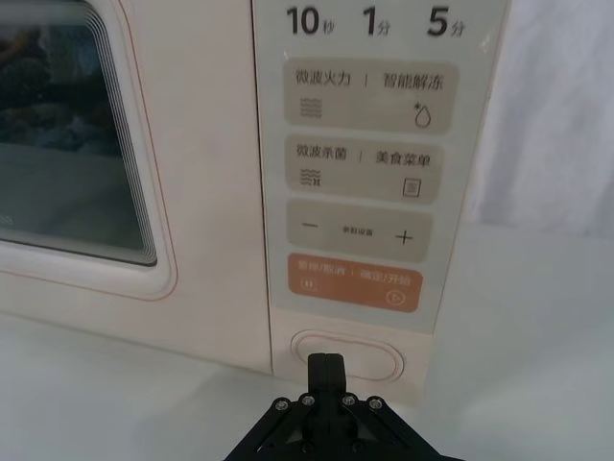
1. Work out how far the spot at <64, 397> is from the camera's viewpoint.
21.3 cm
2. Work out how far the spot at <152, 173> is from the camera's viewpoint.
16.7 cm
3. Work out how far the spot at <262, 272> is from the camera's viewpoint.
17.5 cm
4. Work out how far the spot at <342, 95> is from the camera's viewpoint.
12.8 cm
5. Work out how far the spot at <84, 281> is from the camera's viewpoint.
21.5 cm
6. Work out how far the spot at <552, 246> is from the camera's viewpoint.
35.8 cm
